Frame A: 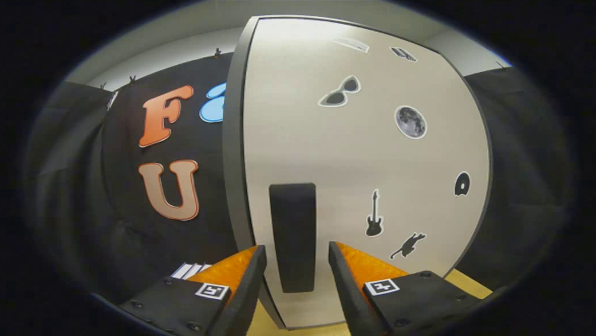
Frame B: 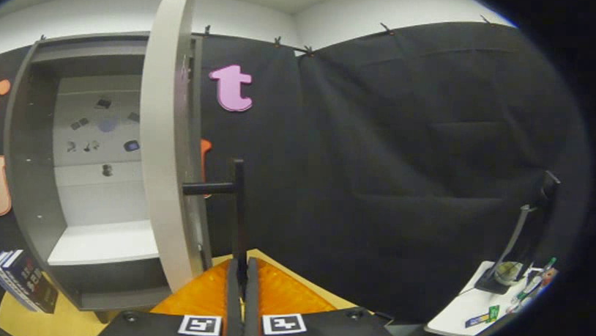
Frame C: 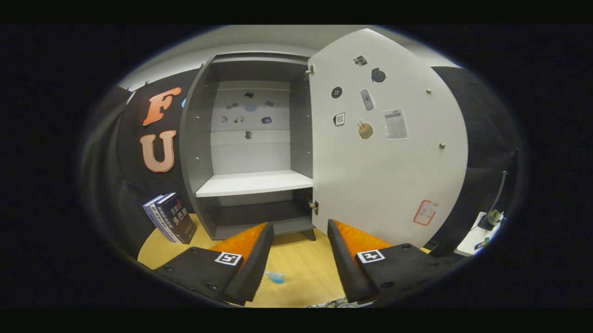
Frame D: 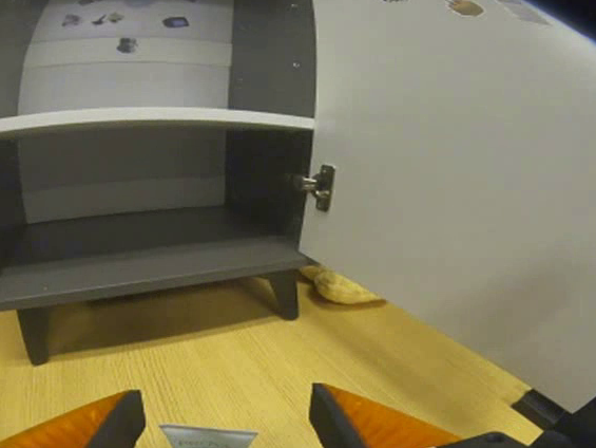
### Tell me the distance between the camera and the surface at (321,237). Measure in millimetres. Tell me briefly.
Close to 444 millimetres.

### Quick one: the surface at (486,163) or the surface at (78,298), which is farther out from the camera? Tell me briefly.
The surface at (78,298) is farther.

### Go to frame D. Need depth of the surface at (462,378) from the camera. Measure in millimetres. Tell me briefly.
Its depth is about 373 millimetres.

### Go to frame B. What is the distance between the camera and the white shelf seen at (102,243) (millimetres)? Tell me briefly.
It's 443 millimetres away.

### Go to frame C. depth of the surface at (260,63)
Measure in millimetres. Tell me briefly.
The depth is 428 millimetres.

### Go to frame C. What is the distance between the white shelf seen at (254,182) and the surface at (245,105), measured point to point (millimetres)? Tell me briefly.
That's roughly 438 millimetres.

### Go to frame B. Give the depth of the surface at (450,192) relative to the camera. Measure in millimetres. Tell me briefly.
Roughly 825 millimetres.

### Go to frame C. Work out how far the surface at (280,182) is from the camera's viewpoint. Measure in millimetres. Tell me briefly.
Estimated at 524 millimetres.

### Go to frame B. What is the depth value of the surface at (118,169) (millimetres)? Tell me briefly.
Roughly 617 millimetres from the viewpoint.

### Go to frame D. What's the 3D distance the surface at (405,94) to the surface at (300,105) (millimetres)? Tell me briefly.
I get 183 millimetres.

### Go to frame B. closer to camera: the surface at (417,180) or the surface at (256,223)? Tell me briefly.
The surface at (417,180) is closest.

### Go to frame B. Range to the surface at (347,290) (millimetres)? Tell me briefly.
Its depth is about 1136 millimetres.

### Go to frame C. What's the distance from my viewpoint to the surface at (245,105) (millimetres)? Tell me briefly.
That's 623 millimetres.

